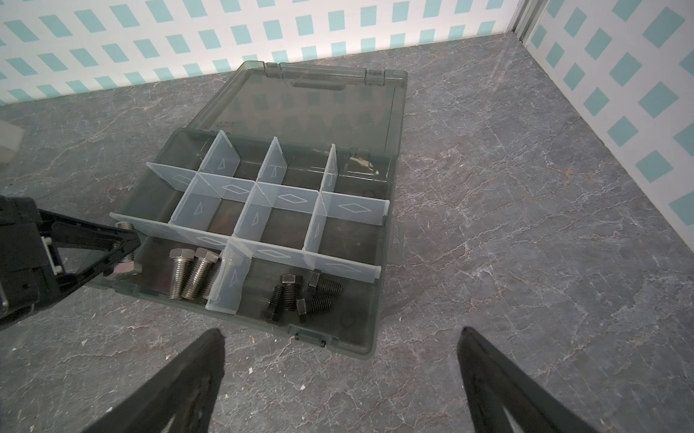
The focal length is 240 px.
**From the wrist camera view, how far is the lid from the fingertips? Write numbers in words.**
Thirty-seven centimetres

